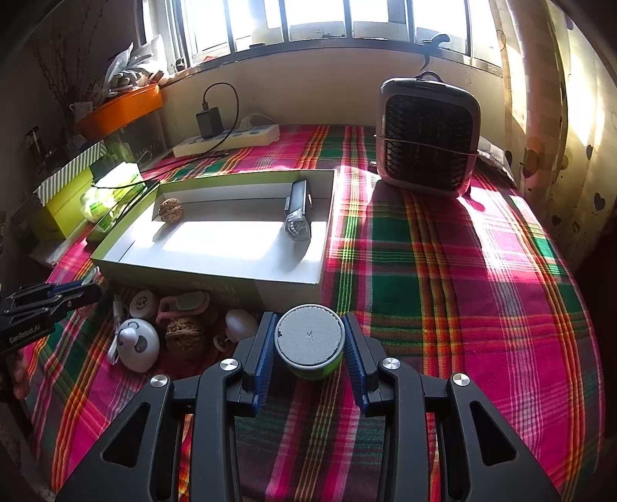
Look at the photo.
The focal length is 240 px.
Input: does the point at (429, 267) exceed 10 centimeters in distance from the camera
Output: Yes.
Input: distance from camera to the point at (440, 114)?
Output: Depth: 17.5 centimeters.
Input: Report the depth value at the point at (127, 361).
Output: Roughly 12.5 centimeters from the viewpoint.
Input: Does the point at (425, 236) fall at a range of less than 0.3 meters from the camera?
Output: Yes.
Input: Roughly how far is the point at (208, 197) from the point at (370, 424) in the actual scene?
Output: Roughly 28.7 centimeters in a straight line.
